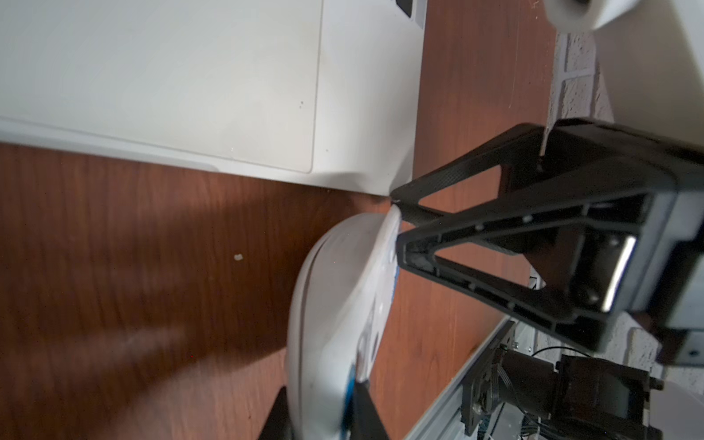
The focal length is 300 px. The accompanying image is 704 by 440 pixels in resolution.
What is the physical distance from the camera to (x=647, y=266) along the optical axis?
10.8 cm

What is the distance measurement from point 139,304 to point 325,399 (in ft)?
0.204

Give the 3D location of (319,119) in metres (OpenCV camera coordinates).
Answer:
(-0.015, -0.039, 0.126)

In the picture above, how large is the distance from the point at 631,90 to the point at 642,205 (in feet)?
0.188

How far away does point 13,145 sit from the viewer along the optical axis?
0.061m

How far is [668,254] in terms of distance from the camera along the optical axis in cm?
10.7

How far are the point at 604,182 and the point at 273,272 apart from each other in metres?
0.122

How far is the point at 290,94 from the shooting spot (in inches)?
4.47

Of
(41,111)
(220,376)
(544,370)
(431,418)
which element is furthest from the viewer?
(544,370)

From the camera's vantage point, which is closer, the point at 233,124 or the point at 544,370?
the point at 233,124

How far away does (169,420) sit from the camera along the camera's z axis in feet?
0.313

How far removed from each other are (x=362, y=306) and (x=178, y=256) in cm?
6.2

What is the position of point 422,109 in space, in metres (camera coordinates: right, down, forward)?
(0.046, -0.071, 0.211)

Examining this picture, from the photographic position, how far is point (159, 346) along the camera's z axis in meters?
0.091

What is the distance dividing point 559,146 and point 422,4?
0.352 ft

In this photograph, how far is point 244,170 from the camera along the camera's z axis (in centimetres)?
10.0

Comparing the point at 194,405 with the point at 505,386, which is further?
the point at 505,386

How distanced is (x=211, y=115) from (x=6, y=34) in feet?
0.146

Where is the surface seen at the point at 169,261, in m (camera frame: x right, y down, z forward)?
(-0.059, 0.013, 0.091)

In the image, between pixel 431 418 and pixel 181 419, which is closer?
pixel 181 419

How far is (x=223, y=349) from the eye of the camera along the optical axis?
10.9 cm

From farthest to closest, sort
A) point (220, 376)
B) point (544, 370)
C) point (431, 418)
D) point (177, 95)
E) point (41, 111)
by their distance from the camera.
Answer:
point (544, 370)
point (431, 418)
point (220, 376)
point (177, 95)
point (41, 111)

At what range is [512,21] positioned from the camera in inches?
13.75
